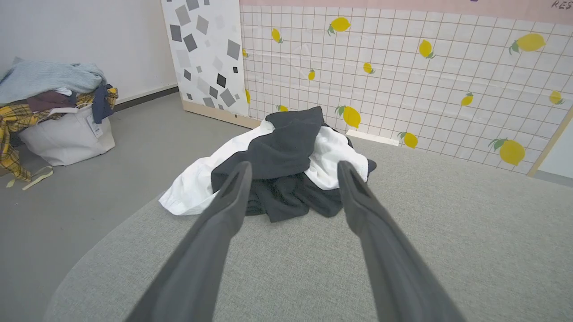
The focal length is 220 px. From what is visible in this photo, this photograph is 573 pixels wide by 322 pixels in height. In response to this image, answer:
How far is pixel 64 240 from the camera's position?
2.292 ft

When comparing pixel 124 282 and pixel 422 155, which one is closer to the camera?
pixel 124 282

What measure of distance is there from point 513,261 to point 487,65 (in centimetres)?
75.2

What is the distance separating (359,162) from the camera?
282 mm

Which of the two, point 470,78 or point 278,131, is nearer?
point 278,131

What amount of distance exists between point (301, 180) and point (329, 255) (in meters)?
0.093

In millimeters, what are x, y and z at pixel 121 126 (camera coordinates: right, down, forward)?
(-1054, -171, 1393)

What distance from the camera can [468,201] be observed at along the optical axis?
30.9 centimetres

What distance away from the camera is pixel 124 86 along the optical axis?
5.005 ft

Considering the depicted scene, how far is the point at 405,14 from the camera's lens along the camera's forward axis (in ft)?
2.426

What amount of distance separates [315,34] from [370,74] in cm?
28.2

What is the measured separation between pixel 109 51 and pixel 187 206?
5.349ft

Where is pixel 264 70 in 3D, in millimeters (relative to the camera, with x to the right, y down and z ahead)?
(-105, -411, 1091)

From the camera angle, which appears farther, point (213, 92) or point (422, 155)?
point (213, 92)

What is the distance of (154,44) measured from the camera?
1.588 m

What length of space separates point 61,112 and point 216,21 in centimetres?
80.0

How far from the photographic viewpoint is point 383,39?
2.632 ft

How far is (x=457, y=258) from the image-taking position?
0.233m

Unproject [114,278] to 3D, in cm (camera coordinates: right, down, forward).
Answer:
(-18.5, 13.6, 22.8)

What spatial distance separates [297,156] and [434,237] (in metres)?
0.190

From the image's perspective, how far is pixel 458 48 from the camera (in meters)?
0.714

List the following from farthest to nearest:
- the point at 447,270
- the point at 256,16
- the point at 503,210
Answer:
the point at 256,16 → the point at 503,210 → the point at 447,270

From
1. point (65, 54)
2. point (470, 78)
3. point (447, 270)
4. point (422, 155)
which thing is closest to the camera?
point (447, 270)
